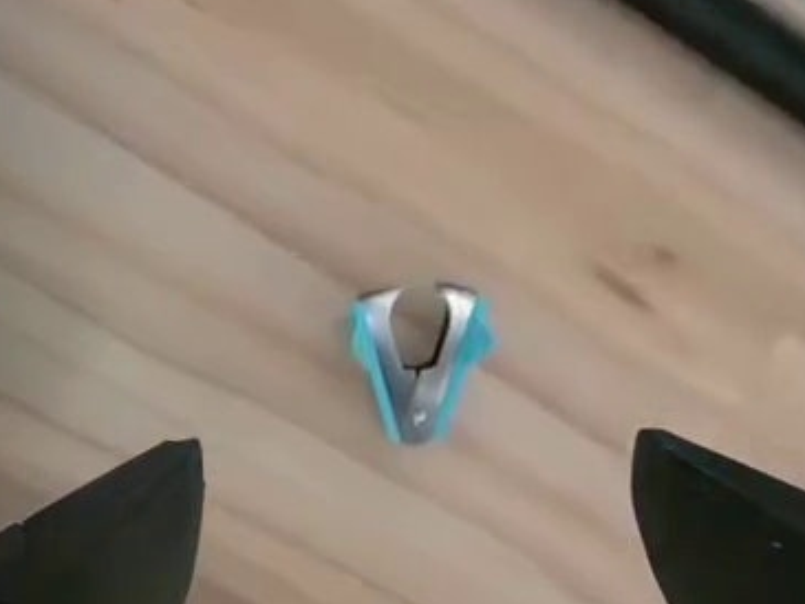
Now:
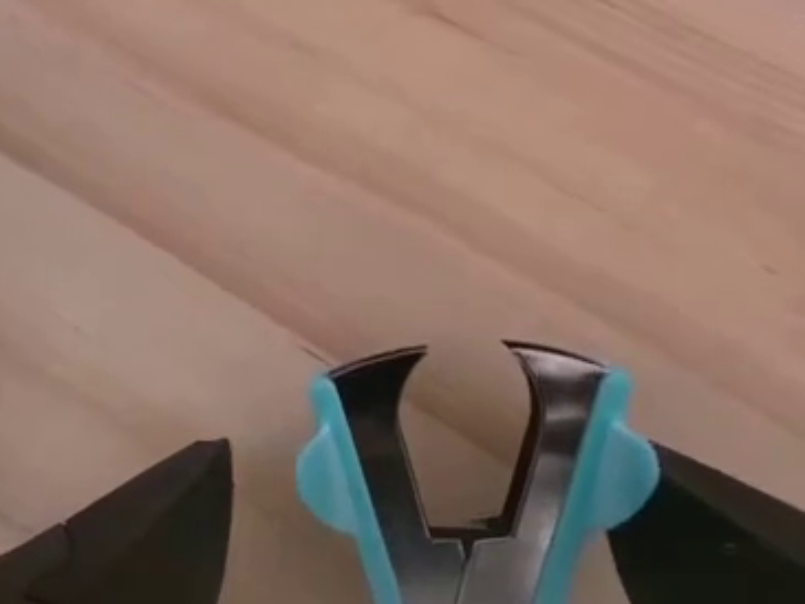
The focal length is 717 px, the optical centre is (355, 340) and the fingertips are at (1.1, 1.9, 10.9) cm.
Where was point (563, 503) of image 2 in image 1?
[457, 353]
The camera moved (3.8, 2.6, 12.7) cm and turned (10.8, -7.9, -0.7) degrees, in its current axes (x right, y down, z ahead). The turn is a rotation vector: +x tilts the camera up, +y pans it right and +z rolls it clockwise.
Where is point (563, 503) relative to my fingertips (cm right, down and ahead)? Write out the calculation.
Same point in image 1: (457, 353)
Lens distortion: small
With the camera's turn undone = (457, 353) rotated by (-10.8, 7.9, 0.7) degrees = (563, 495)
Shift in y = 495 - 503 = -8 px, too small to triangulate
Depth ≈ 9.8 cm
Right of the camera = (x - centre x) * depth / focal length = (563 - 355) * 9.8 / 717 = 2.8 cm
Down from the camera = (y - centre y) * depth / focal length = (503 - 340) * 9.8 / 717 = 2.2 cm
From the fingertips = (right, down, depth) - fingertips = (2.8, 2.2, 9.8) - (1.1, 1.9, 10.9) = (1.7, 0.3, -1.1) cm
Is that point where the fingertips would close? yes
